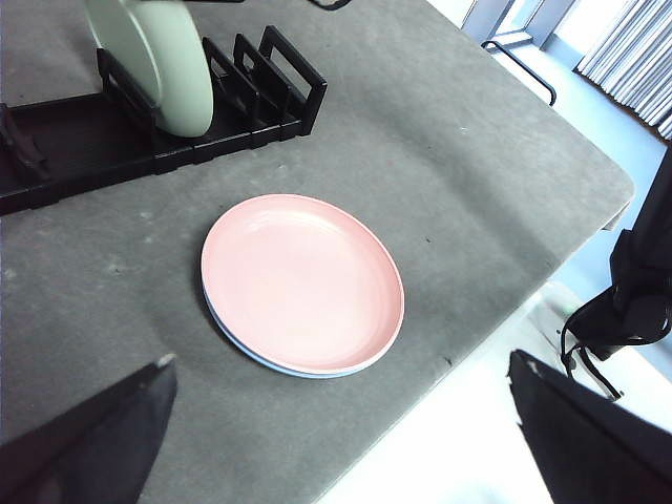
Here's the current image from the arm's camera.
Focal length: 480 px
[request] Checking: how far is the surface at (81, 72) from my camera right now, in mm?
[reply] 557 mm.
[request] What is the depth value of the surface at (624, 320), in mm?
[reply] 518 mm.
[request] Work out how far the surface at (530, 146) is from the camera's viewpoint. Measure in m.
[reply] 0.825 m.
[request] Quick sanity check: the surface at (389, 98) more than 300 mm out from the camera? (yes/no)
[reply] Yes.
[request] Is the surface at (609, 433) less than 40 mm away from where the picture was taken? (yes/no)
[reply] No.
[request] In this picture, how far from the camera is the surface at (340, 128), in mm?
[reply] 669 mm.
